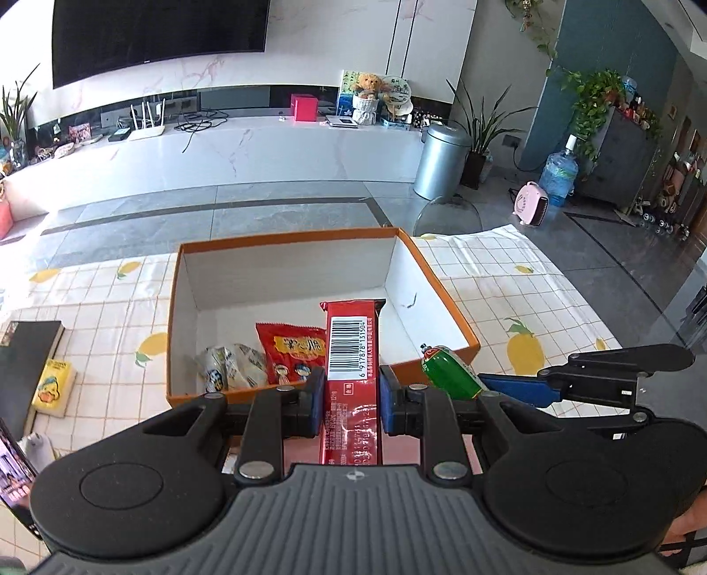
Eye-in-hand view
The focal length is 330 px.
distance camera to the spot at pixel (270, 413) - 0.08 metres
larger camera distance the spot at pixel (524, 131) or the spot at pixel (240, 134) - the spot at pixel (524, 131)
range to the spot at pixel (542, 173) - 2.14 metres
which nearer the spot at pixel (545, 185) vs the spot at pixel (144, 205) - the spot at pixel (144, 205)
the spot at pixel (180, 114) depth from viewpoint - 1.38 metres
